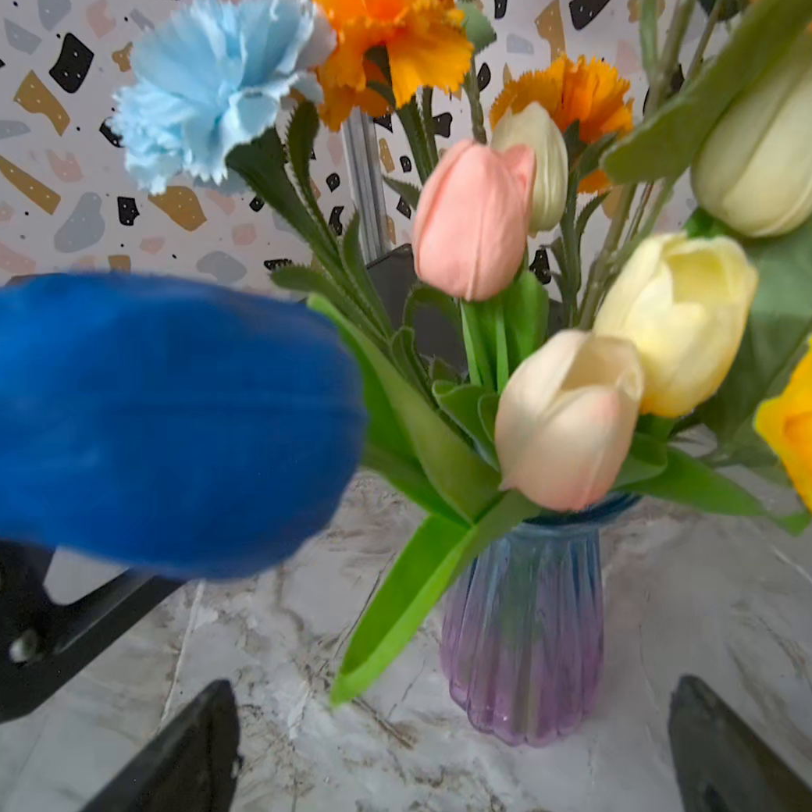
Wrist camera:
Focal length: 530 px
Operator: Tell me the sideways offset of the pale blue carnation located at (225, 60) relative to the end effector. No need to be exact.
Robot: Just about 6cm to the left.
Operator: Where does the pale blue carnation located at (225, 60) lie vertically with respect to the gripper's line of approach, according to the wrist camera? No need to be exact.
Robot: I'd say 10cm up.
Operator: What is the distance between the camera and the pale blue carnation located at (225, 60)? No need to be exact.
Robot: Roughly 13cm from the viewpoint.
